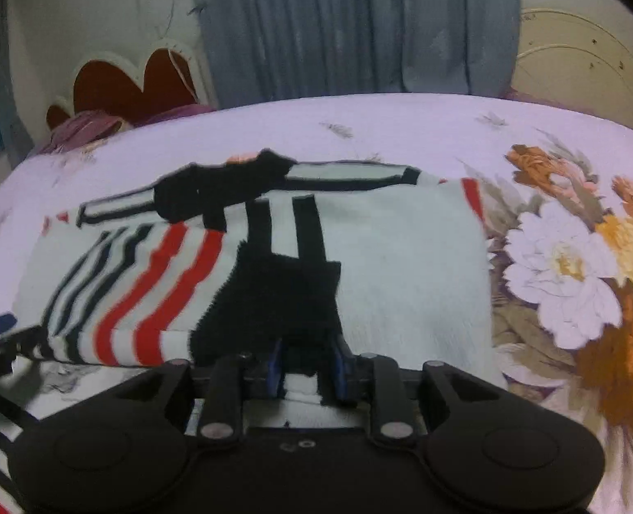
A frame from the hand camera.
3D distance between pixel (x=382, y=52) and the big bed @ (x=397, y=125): 114 centimeters
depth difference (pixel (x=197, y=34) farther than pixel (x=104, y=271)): 98 centimeters
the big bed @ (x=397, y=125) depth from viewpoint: 36 centimeters
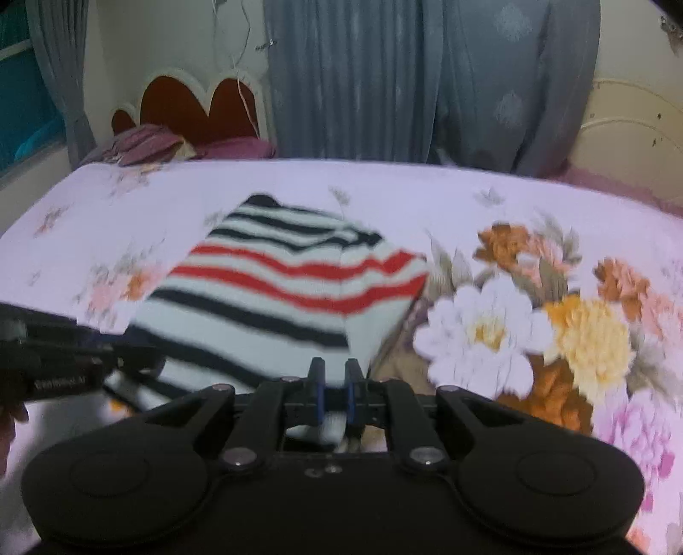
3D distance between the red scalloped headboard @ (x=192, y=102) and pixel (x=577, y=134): 219 centimeters
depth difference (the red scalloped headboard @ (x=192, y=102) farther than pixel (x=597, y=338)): 134 centimeters
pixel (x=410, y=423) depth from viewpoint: 7 centimeters
